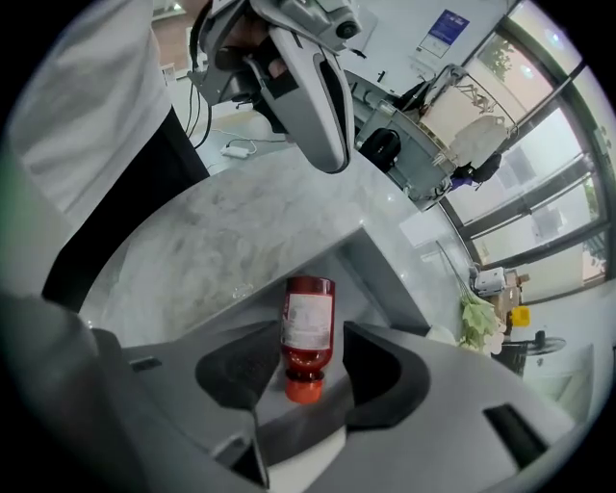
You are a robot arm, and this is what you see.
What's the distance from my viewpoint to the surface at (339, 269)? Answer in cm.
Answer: Around 16.8 cm.
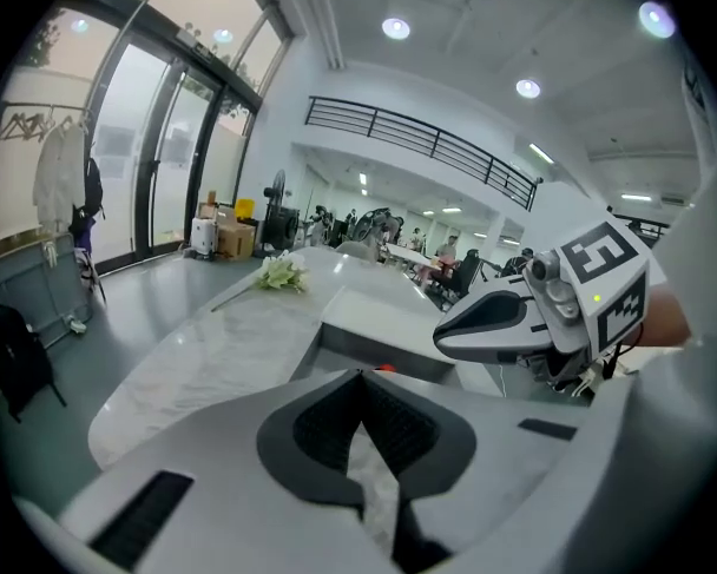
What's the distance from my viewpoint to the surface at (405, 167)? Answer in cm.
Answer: Around 341.1 cm.
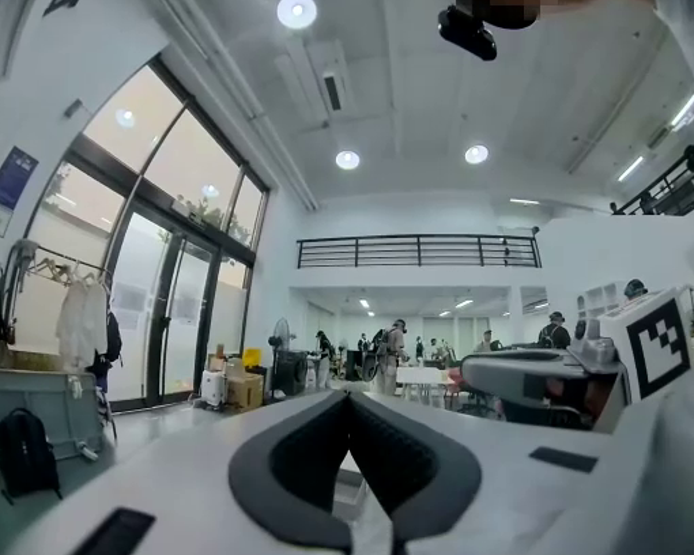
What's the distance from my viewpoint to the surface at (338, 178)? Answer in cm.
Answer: Around 572.7 cm.
